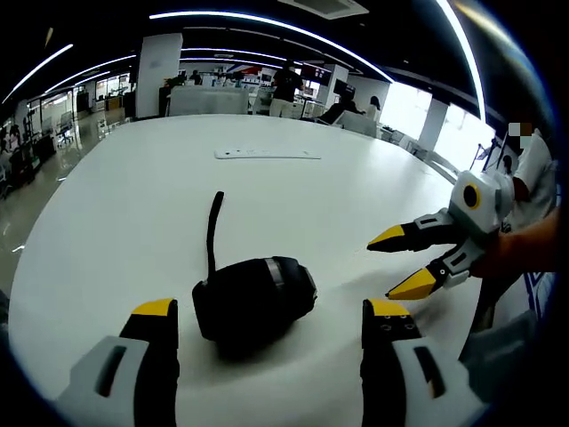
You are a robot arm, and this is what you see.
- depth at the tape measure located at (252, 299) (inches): 3.8
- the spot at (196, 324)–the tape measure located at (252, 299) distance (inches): 3.6
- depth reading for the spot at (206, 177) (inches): 13.1
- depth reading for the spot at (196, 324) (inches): 5.5
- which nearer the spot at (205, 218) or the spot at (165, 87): spot at (205, 218)
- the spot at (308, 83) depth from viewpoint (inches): 122.7
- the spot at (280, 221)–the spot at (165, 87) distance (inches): 193.5
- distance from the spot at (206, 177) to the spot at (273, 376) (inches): 13.0
